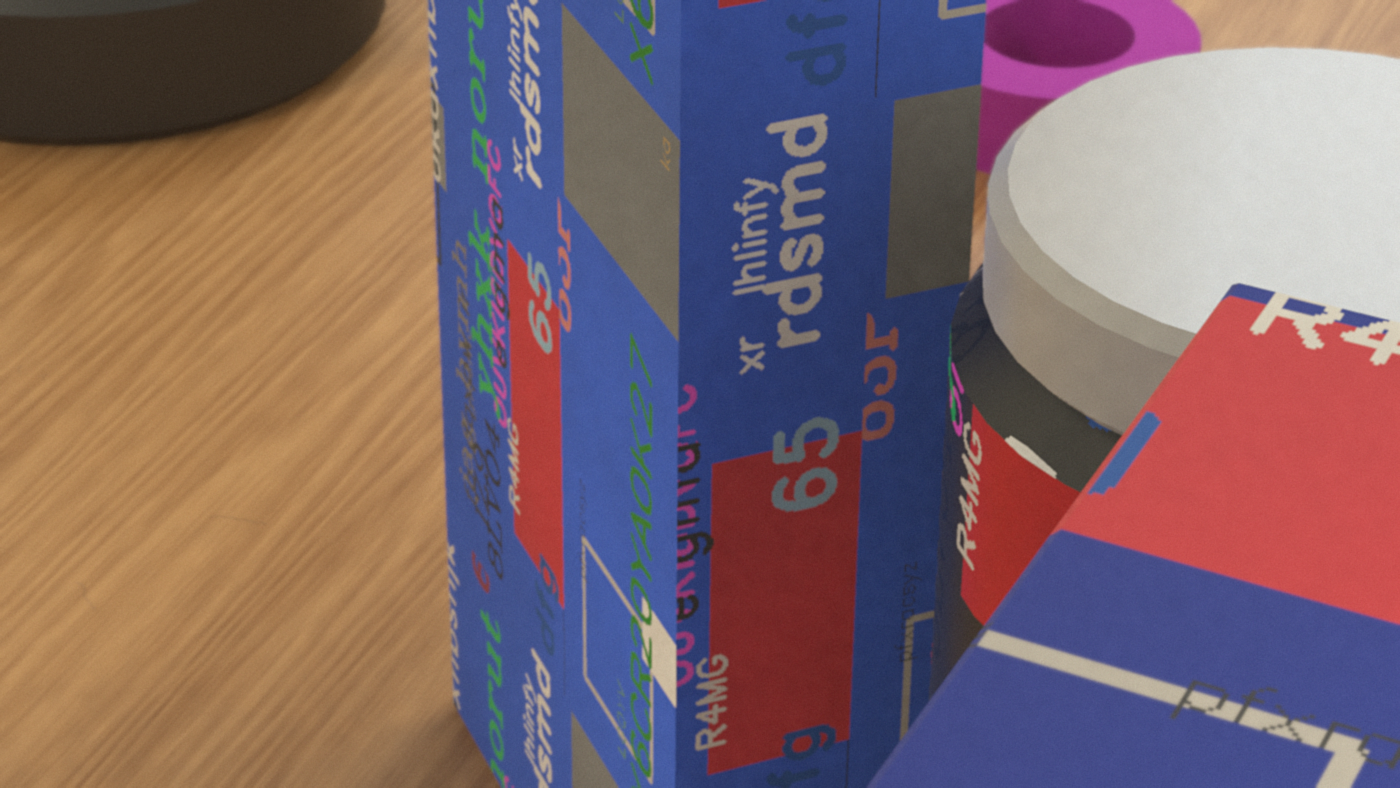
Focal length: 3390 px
Q: Estimate the camera's range to the spot at (x=847, y=653).
A: 43.2cm
Q: Measure the spot at (x=840, y=282) to the spot at (x=722, y=648), straight line.
A: 5.2cm
Q: I need to know if the spot at (x=689, y=375) is closer than 20cm to the camera. Answer yes or no.
A: No
Q: What's the range from the camera to the spot at (x=1150, y=386)?
A: 33.9cm
Q: how far is it the spot at (x=1150, y=386) to the spot at (x=847, y=653)
A: 10.3cm
